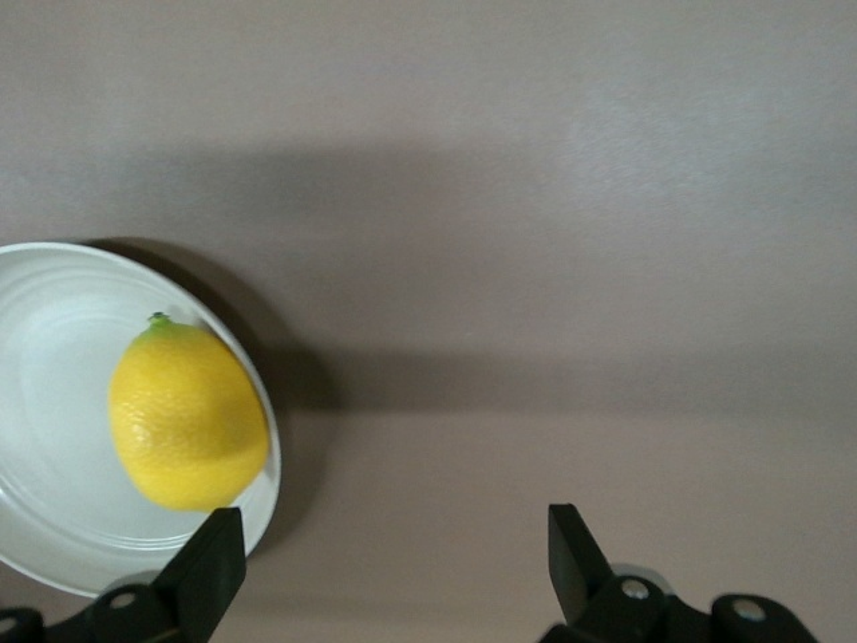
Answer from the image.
**Question:** Please give the horizontal and the vertical move that line up the jaws with the lemon near x=189, y=429. (in mm) A rough figure will do.
**Answer:** 95 mm to the left and 6 mm up, roughly.

**Question:** vertical distance from gripper axis to the plate near x=78, y=529 (end-effector frame)? (in mm) A rough figure will do.
**Answer:** Around 78 mm down, I think.

**Question:** From the camera, how far is the lemon near x=189, y=429? (in mm) A rough figure will do.
**Answer:** It's roughly 227 mm from the lens.

**Question:** Figure out whether the plate near x=78, y=529 lies left or right of the hand.
**Answer:** Confirmed: left.

**Question:** How far into the scene is the plate near x=78, y=529, counting from the camera? (in mm) A rough figure will do.
**Answer:** 304 mm or so.

